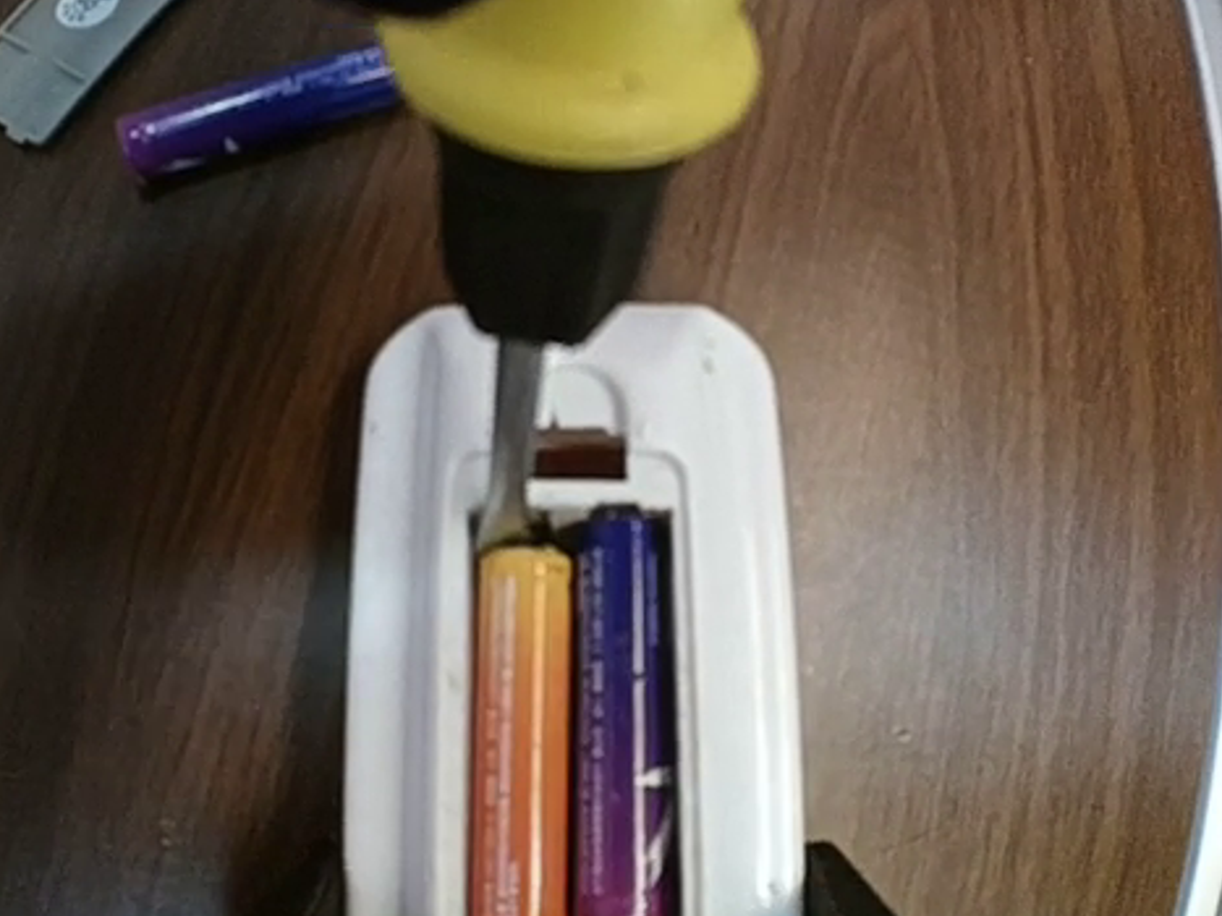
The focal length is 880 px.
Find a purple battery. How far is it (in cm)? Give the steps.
Position in the image: (626, 721)
Edges: (576, 728), (673, 728)
Size in pixels = 673 - 576 = 97 px
True size ≈ 1.0 cm
Distance = focal length * true size / size in pixels = 880 * 1.0 / 97 = 9.1 cm
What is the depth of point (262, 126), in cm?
11.4
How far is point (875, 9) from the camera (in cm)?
14.7
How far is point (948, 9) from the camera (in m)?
0.151
